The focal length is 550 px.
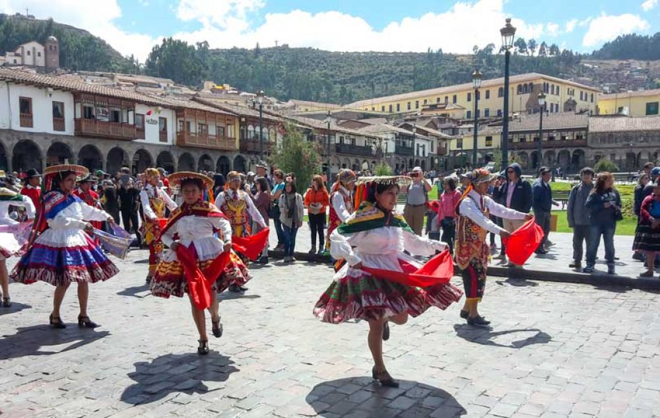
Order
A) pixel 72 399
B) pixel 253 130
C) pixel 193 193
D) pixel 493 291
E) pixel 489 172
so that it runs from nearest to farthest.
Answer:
pixel 72 399 < pixel 193 193 < pixel 489 172 < pixel 493 291 < pixel 253 130

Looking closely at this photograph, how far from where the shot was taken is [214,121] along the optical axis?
46594mm

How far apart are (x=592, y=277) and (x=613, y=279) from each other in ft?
0.98

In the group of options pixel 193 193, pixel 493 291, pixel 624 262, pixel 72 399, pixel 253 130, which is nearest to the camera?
pixel 72 399

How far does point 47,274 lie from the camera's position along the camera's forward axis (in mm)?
5801

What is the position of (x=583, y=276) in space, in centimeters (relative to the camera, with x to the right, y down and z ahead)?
(406, 108, 877)

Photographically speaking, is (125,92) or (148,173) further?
(125,92)

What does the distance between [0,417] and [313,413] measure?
2.18 metres

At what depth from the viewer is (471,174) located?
6441 mm

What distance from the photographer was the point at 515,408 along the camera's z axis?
3926 millimetres

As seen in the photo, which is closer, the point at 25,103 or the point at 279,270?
the point at 279,270

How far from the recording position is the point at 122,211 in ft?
46.4

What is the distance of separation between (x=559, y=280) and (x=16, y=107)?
3217cm

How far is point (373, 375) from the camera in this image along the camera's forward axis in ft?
14.6

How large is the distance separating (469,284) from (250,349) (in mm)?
2588

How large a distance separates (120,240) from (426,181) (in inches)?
260

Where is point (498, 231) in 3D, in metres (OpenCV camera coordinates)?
(1.80, 0.24, 5.85)

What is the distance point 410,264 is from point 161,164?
4218 centimetres

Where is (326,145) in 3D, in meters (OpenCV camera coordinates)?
(-0.39, -6.76, 58.47)

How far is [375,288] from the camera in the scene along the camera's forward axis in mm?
4230

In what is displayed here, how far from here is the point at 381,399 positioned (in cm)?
412

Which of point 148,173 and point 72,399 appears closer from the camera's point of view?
point 72,399

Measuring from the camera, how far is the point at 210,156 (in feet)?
153
